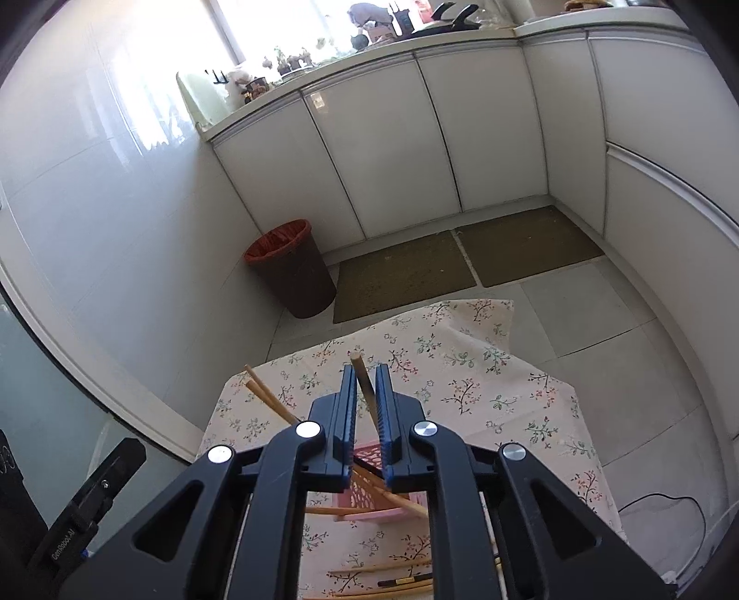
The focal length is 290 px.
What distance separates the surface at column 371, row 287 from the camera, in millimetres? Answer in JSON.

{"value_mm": 1047}

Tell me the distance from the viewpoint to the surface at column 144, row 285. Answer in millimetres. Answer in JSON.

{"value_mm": 534}

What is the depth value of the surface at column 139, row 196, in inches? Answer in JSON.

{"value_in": 21.0}

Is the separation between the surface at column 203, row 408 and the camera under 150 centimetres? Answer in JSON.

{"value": true}

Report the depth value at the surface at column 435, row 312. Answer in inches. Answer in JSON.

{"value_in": 18.1}

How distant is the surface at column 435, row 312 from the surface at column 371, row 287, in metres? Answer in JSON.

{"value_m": 0.599}

